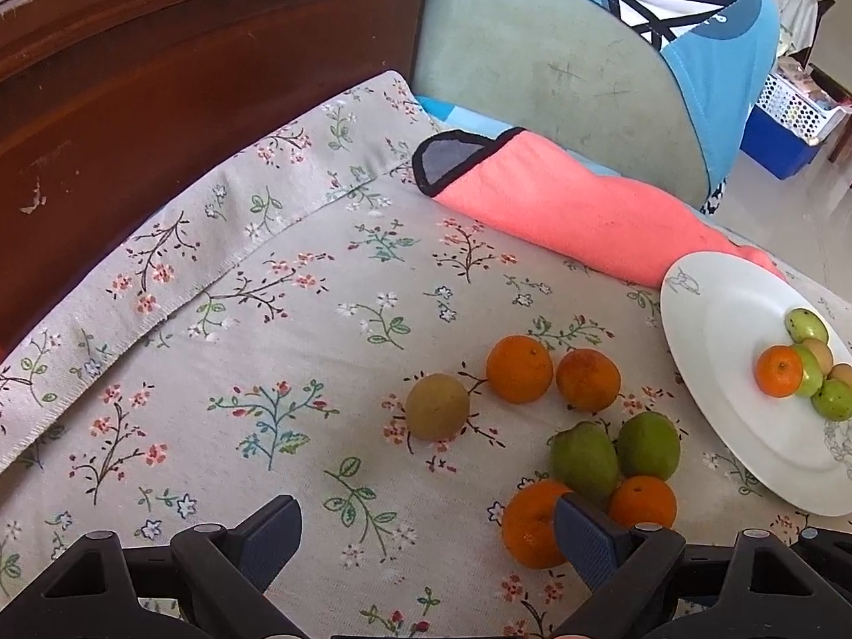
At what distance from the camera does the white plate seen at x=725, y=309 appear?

29.4 centimetres from the camera.

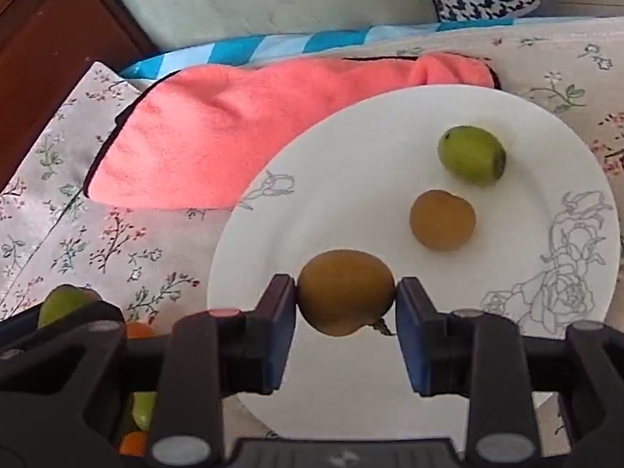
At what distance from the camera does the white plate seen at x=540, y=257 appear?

23.2 centimetres from the camera.

